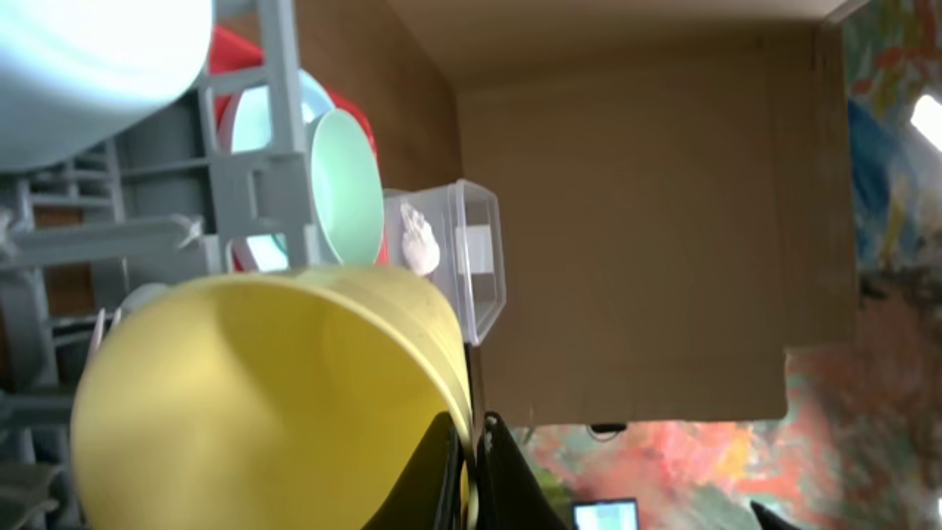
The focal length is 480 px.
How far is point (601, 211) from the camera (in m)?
1.013
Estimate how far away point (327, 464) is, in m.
0.134
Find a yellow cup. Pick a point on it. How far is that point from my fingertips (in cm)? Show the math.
Where the fingertips would meet: at (466, 434), depth ~ 9.5 cm
Yellow cup: at (267, 389), depth ~ 13.5 cm
Forward = object depth - fingertip depth = 13.5 - 9.5 = 4.0 cm
Right of the fingertips ~ -5.7 cm
Down from the fingertips ~ 0.1 cm
Straight-line distance = sqrt(forward**2 + right**2 + down**2) = sqrt(4.0**2 + (-5.7)**2 + 0.1**2) = 7.0 cm
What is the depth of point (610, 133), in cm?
99.3
